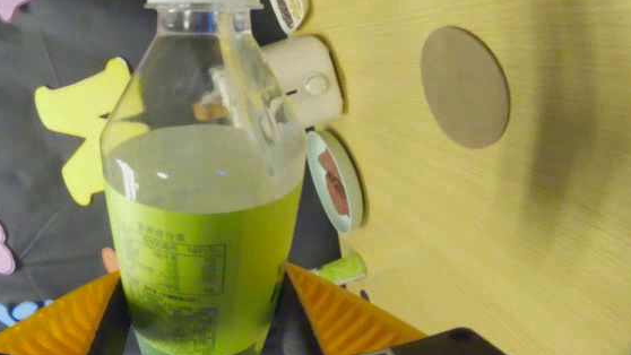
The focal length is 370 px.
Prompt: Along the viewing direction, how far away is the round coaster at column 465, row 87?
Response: 28.8 cm

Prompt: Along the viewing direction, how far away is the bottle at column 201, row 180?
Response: 8.8 cm

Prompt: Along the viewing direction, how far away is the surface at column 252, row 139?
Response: 9.3 cm

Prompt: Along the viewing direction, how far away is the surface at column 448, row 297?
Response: 42.5 cm

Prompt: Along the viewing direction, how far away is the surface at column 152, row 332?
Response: 11.6 cm

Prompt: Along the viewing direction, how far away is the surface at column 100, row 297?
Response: 10.8 cm

